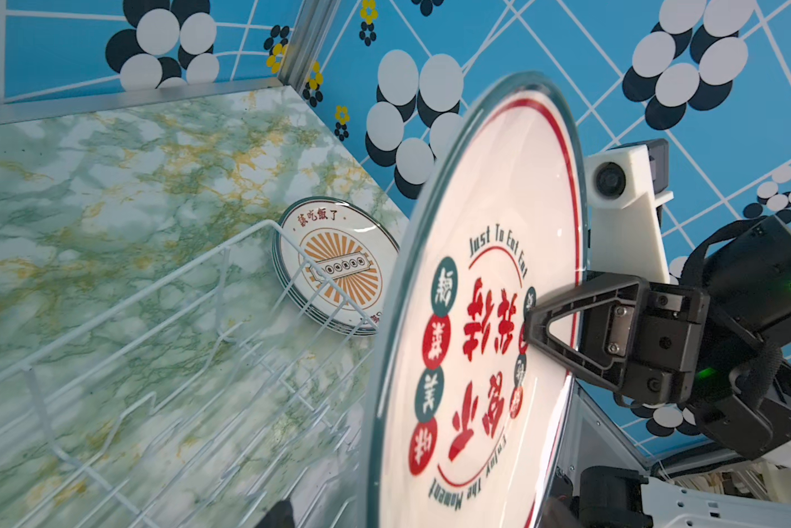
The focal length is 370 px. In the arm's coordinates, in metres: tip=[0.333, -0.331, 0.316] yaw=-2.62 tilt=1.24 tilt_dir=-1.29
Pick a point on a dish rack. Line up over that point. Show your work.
Dish rack: pixel (115, 456)
Going straight down, the gripper lands at: (402, 523)
Offset right in the picture ≈ -0.083 m
Offset up in the picture ≈ 0.085 m
Picture right, in the arm's axes = (cos(yaw), sin(yaw)) = (cos(-2.62), sin(-2.62)) = (-0.867, -0.498)
Picture up, in the arm's axes = (-sin(yaw), cos(yaw)) = (0.498, -0.867)
Move = offset right × picture right + offset up × picture up = -0.083 × (-0.867, -0.498) + 0.085 × (0.498, -0.867) = (0.114, -0.032) m
Goal = tip + move = (0.333, -0.331) + (0.114, -0.032) = (0.447, -0.363) m
Distance to move = √(0.114² + (-0.032)²) = 0.118 m
Lined up before moving (within 0.02 m)? 0.118 ≥ 0.02, so no
